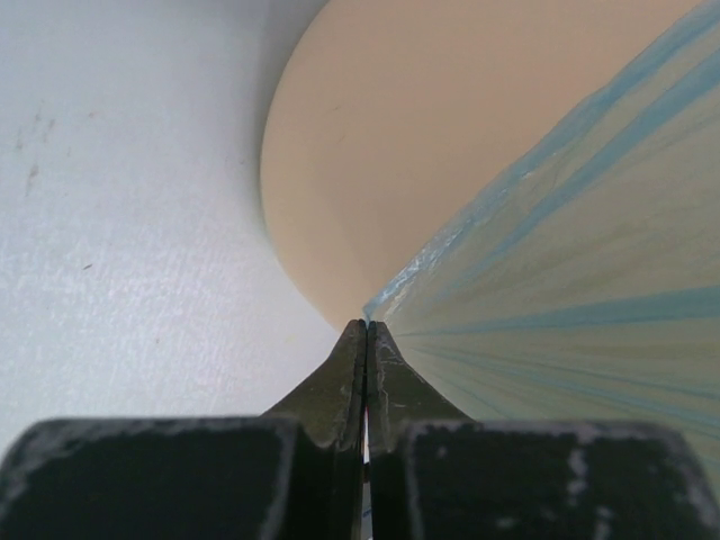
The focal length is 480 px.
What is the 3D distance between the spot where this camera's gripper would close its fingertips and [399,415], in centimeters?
7.3

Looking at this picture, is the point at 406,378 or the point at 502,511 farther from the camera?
the point at 406,378

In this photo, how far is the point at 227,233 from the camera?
23.8 cm

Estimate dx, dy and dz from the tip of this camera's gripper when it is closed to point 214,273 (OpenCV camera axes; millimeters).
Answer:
(-75, -16, 95)

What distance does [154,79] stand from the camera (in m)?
0.182

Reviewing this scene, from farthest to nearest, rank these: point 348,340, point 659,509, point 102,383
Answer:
point 102,383
point 348,340
point 659,509

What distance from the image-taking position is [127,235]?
0.203 metres

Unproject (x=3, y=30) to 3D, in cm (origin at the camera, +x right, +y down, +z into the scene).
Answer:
(-10.7, -7.2, 14.6)

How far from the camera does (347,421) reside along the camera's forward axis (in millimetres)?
76

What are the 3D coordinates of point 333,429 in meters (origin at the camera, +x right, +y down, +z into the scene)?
(-0.004, 0.023, 0.070)

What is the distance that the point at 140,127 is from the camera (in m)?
0.186

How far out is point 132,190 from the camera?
0.196m

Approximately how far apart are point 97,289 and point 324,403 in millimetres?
162

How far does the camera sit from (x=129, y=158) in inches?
7.46

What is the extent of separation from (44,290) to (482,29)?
20.9 centimetres

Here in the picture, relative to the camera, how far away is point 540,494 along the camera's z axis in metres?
0.030

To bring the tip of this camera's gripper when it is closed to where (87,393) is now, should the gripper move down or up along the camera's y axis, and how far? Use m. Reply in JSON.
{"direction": "down", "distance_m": 0.039}

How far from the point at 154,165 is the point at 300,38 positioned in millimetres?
84

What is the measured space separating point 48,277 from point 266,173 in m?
0.105

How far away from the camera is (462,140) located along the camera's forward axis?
225 millimetres

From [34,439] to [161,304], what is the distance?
0.692 ft

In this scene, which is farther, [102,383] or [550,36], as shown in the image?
[102,383]

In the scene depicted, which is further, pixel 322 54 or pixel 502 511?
pixel 322 54

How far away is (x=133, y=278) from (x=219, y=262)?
42 millimetres

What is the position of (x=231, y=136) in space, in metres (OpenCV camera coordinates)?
(-0.057, -0.059, 0.214)

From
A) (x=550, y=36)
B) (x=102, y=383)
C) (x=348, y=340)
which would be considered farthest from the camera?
(x=102, y=383)

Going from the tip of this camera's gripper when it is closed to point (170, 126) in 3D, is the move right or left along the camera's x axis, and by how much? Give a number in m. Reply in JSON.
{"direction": "left", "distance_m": 0.078}
